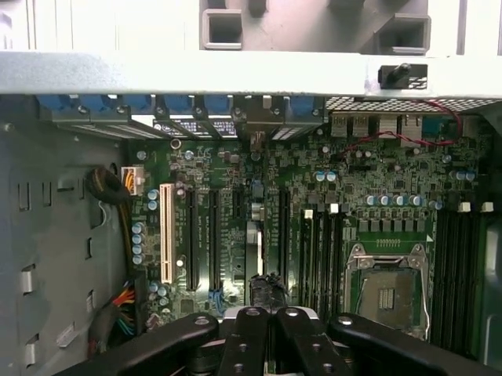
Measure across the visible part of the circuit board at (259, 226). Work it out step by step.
Actual size ≈ 27.1 cm
Edge pixels: (133, 223), (436, 231)
Size in pixels = sqrt((436 - 133)^2 + (231 - 223)^2) = 303 px
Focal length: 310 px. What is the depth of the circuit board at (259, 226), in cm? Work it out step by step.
Depth = focal length * actual size / size in pixels = 310 * 27.1 / 303 = 27.7 cm
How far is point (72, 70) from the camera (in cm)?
11.8
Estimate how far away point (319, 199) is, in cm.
27.4
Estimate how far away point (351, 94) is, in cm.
12.2
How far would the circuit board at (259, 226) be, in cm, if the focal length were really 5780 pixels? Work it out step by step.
Depth = focal length * actual size / size in pixels = 5780 * 27.1 / 303 = 517.0 cm
